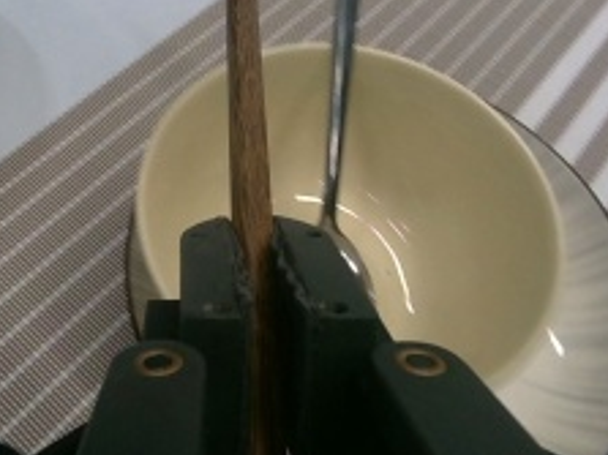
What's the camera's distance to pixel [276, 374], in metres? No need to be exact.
around 0.09 m

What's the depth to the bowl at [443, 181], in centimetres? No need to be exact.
around 22 cm

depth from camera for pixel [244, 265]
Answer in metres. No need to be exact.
around 0.09 m

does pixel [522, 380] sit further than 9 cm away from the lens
yes

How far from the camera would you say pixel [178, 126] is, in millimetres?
around 179 mm

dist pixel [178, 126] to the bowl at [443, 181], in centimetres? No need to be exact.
around 9 cm

